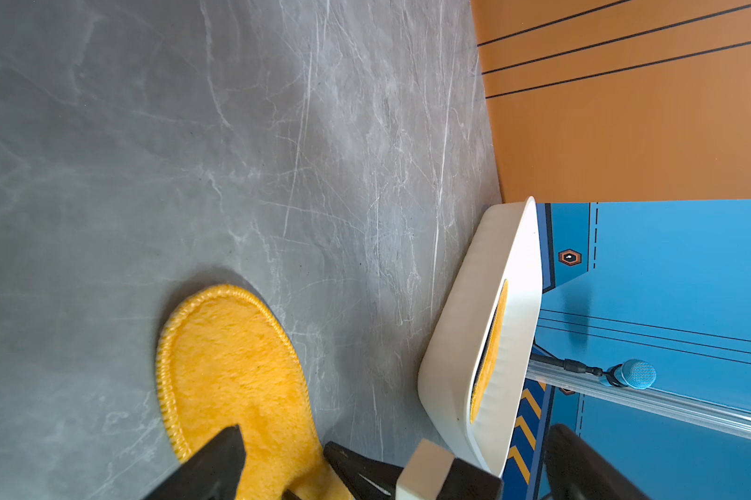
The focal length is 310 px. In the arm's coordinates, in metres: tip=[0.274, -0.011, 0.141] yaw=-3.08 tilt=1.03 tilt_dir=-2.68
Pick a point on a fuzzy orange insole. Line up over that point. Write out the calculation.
Fuzzy orange insole: at (230, 376)
Spot straight below the gripper: (196, 352)
Offset right in the image ≈ 0.017 m
Offset up in the image ≈ -0.019 m
Image right, in the arm's axes = (cos(yaw), sin(yaw)) = (cos(-3.08), sin(-3.08)) = (-0.998, -0.062)
Image up, in the arm's axes = (-sin(yaw), cos(yaw)) = (0.062, -0.998)
Move = offset right × image right + offset up × image up = 0.017 × (-0.998, -0.062) + (-0.019) × (0.062, -0.998) = (-0.018, 0.018) m
New position = tip + move = (0.274, -0.011) + (-0.018, 0.018) = (0.256, 0.007) m
Length of the move = √((-0.018)² + 0.018²) = 0.025 m
Lined up before moving (within 0.02 m)? 0.025 ≥ 0.02, so no
